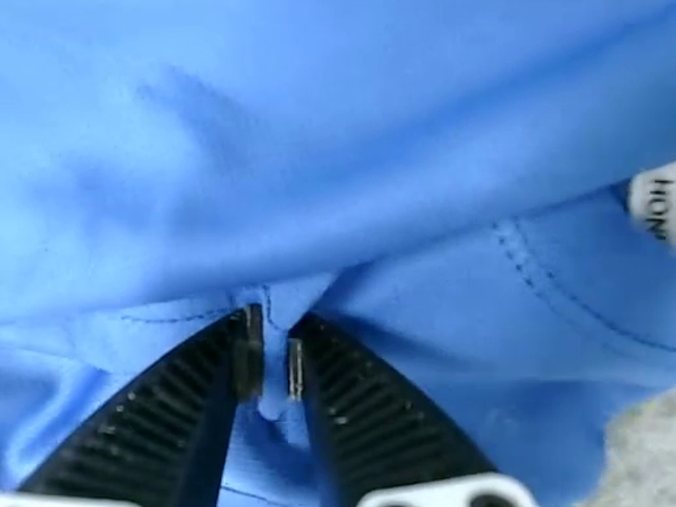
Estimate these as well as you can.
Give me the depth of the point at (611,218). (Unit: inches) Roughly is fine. about 5in
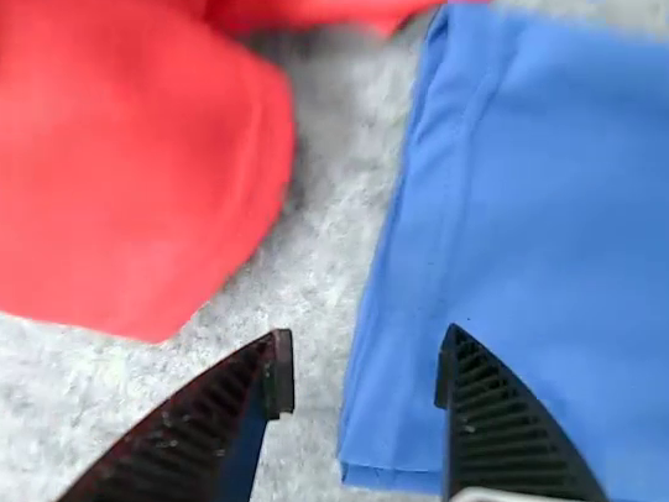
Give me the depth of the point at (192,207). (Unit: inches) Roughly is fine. about 5in
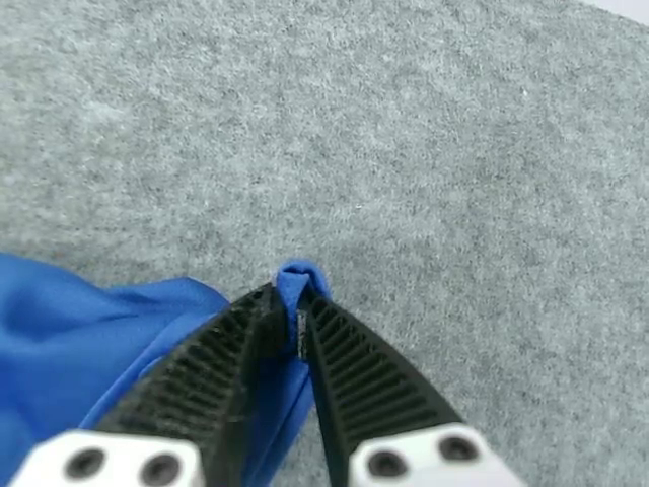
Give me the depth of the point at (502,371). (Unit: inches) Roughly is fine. about 7in
